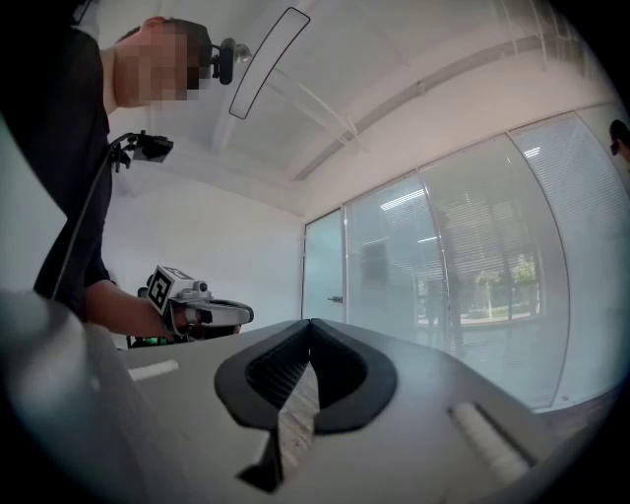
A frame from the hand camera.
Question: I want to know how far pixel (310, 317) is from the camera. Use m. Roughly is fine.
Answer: 2.01 meters

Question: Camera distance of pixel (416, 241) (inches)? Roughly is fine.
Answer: 46 inches

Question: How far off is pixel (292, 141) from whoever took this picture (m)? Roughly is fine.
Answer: 2.08 meters

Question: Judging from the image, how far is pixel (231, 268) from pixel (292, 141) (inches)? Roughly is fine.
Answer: 83 inches

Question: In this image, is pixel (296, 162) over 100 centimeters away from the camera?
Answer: yes

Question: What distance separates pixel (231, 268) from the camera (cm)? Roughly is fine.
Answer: 181 centimeters

